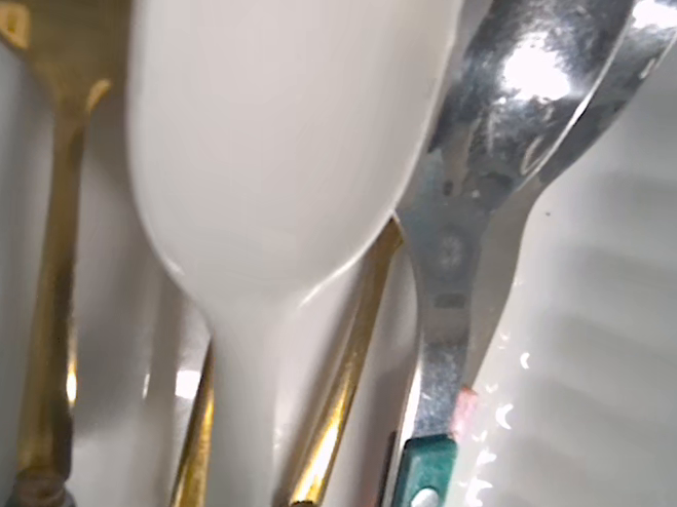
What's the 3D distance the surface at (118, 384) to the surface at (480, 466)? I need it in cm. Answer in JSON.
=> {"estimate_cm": 10.4}
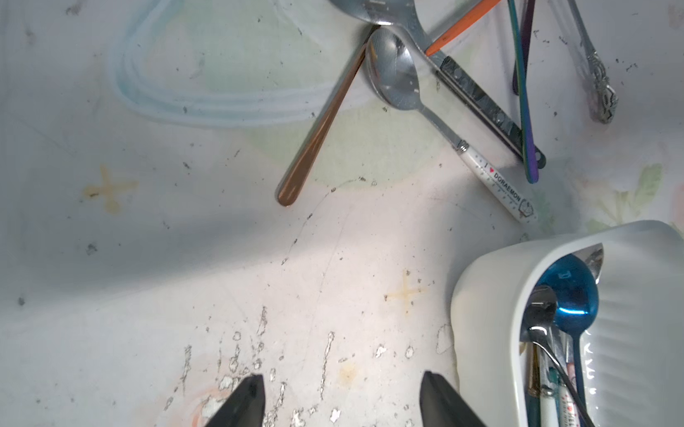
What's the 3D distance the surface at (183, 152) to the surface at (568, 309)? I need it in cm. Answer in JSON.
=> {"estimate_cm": 26.1}
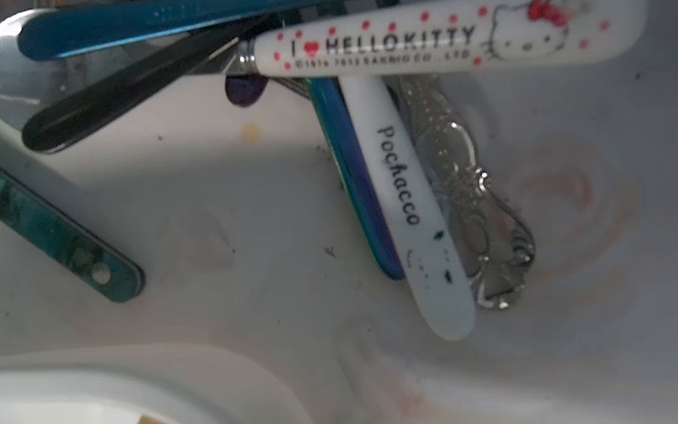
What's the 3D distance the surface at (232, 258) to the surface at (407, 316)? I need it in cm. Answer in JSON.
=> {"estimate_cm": 5.6}
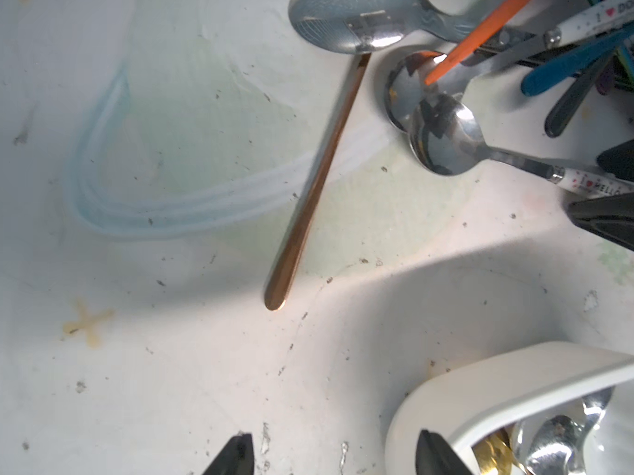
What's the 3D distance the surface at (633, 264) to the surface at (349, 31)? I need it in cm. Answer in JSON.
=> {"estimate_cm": 21.5}
